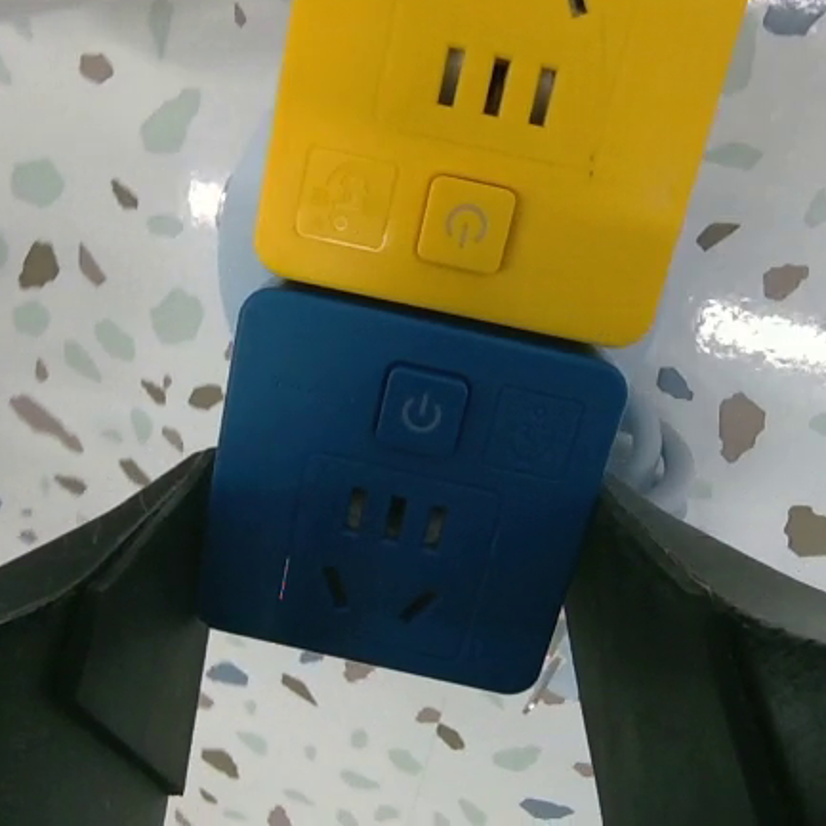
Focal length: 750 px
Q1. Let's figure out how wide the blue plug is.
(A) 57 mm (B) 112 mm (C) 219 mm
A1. (A)

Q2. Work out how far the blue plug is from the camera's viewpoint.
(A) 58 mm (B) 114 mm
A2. (B)

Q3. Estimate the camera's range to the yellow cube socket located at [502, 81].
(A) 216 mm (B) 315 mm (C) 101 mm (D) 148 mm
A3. (C)

